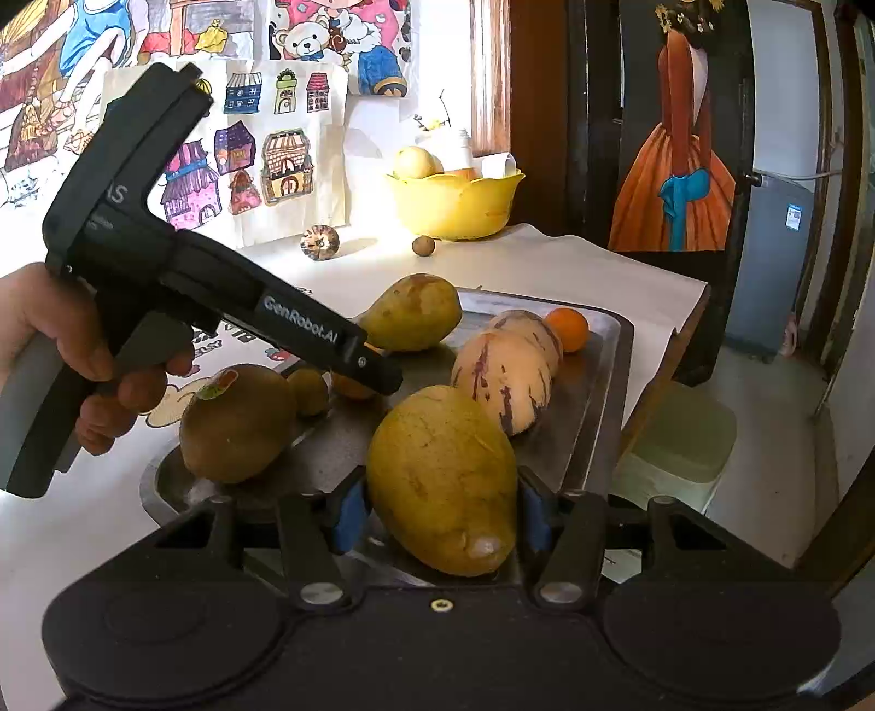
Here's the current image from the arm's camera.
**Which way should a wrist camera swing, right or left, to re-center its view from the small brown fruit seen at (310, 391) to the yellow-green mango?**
Right

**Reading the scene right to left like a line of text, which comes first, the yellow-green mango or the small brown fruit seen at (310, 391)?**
The yellow-green mango

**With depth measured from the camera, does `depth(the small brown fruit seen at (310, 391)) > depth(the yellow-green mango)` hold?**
Yes

